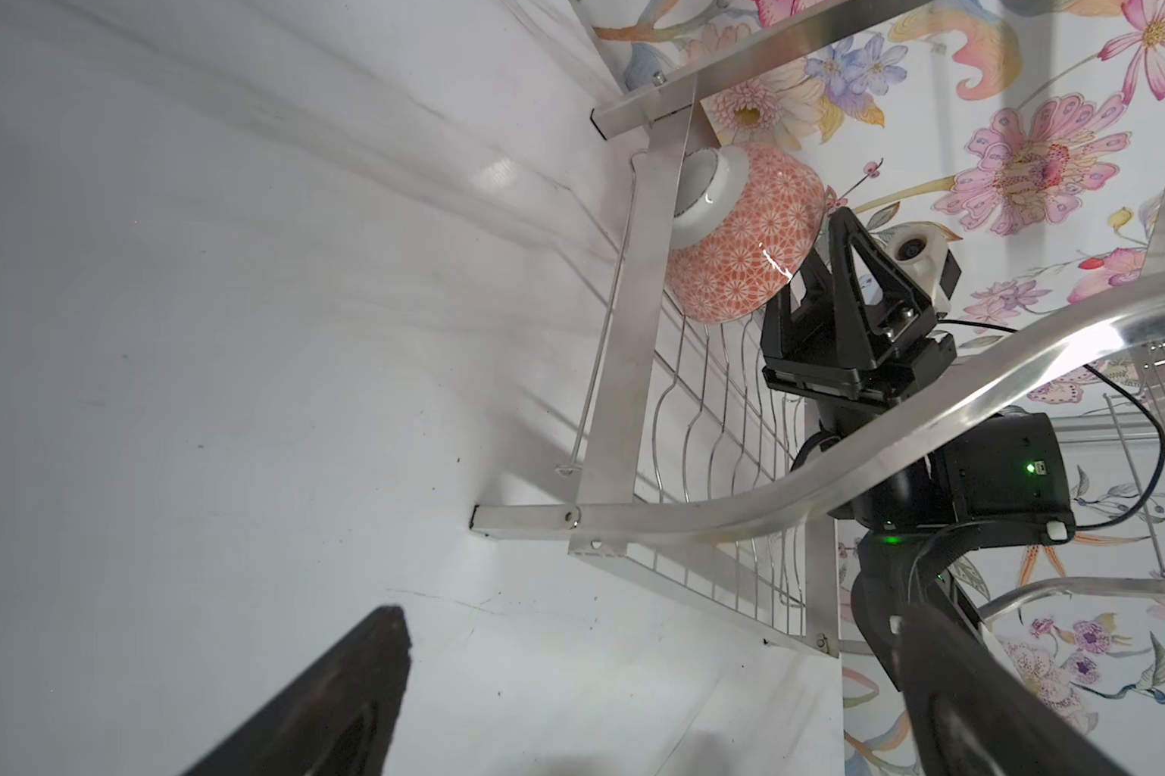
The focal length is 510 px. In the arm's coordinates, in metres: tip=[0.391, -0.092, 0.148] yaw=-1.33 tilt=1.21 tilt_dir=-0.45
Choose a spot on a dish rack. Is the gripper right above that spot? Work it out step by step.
Dish rack: at (694, 515)
Where the gripper would land: (283, 598)
Error right in the image ≈ 0.071 m
Error up in the image ≈ 0.024 m
Image right, in the arm's axes = (cos(yaw), sin(yaw)) = (cos(-1.33), sin(-1.33)) = (0.238, -0.971)
Image up, in the arm's axes = (-sin(yaw), cos(yaw)) = (0.971, 0.238)
Move = error right × image right + error up × image up = 0.071 × (0.238, -0.971) + 0.024 × (0.971, 0.238) = (0.040, -0.063) m
New position = tip + move = (0.391, -0.092) + (0.040, -0.063) = (0.431, -0.155) m
Distance to move = √(0.040² + (-0.063)²) = 0.075 m
Lined up (within 0.02 m)? 0.075 ≥ 0.02, so no
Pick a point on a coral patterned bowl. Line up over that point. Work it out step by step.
Coral patterned bowl: at (750, 197)
Where the gripper would land: (283, 598)
Error right in the image ≈ 0.141 m
Error up in the image ≈ 0.184 m
Image right, in the arm's axes = (cos(yaw), sin(yaw)) = (cos(-1.33), sin(-1.33)) = (0.238, -0.971)
Image up, in the arm's axes = (-sin(yaw), cos(yaw)) = (0.971, 0.238)
Move = error right × image right + error up × image up = 0.141 × (0.238, -0.971) + 0.184 × (0.971, 0.238) = (0.212, -0.093) m
New position = tip + move = (0.391, -0.092) + (0.212, -0.093) = (0.603, -0.185) m
Distance to move = √(0.212² + (-0.093)²) = 0.232 m
Lined up before moving (within 0.02 m)? 0.232 ≥ 0.02, so no
